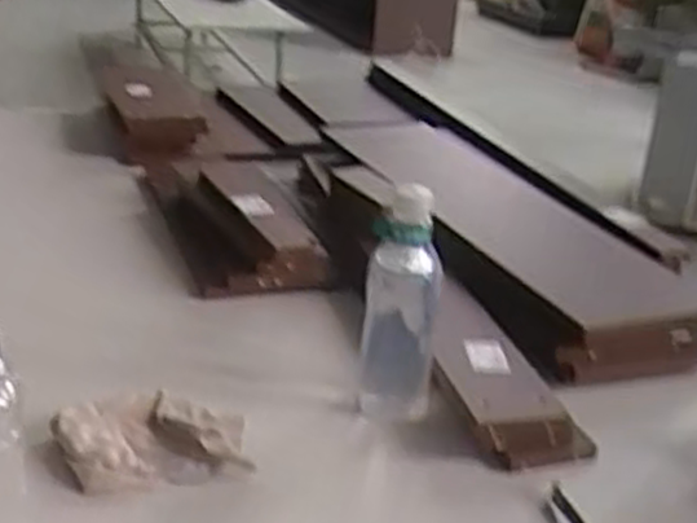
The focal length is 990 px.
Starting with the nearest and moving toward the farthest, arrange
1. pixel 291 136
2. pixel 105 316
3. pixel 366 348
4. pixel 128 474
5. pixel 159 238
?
pixel 128 474 → pixel 366 348 → pixel 105 316 → pixel 159 238 → pixel 291 136

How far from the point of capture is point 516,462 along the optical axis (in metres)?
0.987

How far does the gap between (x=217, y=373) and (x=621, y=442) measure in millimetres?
456

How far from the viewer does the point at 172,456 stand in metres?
0.944

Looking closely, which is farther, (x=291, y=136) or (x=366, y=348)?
(x=291, y=136)

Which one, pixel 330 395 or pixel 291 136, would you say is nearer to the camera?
pixel 330 395

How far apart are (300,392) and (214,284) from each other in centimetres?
25.2

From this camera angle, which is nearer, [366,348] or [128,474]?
[128,474]

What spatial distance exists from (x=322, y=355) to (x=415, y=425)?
14.1 centimetres

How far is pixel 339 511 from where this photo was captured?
89.9 cm

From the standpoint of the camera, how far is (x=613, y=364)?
1.163m

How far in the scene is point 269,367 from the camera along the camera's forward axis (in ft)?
3.713

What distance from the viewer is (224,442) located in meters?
0.945

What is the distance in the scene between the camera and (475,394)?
102.6cm

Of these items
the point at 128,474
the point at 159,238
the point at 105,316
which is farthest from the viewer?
the point at 159,238

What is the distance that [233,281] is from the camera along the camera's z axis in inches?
49.80

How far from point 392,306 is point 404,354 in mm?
61

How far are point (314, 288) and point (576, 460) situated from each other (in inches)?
16.96

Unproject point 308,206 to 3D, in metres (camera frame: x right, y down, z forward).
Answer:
(-0.066, -0.090, 1.619)

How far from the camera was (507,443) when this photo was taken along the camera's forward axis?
100.2 centimetres

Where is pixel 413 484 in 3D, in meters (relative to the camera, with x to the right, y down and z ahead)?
(0.062, 0.214, 0.943)

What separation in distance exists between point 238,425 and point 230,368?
0.525 feet

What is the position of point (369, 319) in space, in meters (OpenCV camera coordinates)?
(0.023, 0.063, 1.084)
